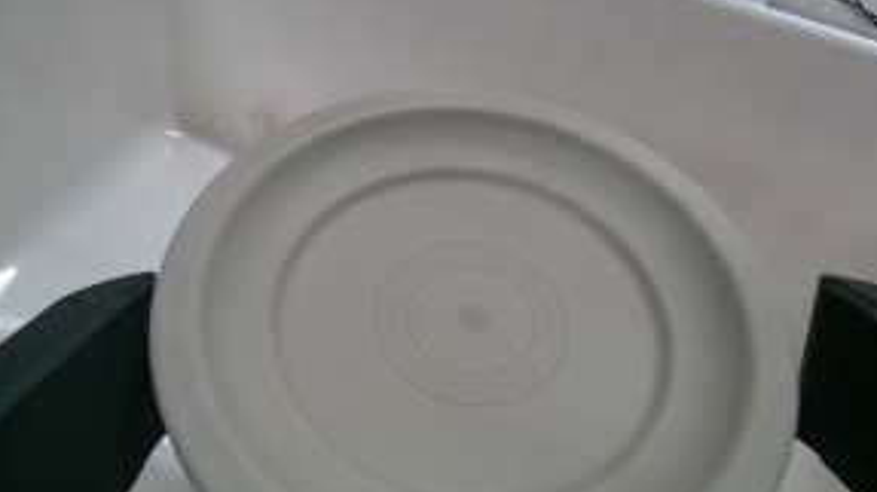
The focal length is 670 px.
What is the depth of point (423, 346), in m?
0.083
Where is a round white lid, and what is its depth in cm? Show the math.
Pixel: (472, 359)
Endpoints: (154, 360), (792, 360)
Size in the image = 792 - 154 = 638 px
Physical size ≈ 7.3 cm
Distance from the camera = focal length · physical size / size in the image = 670 · 7.3 / 638 = 7.7 cm
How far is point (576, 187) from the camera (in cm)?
9.8
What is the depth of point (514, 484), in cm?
7.2
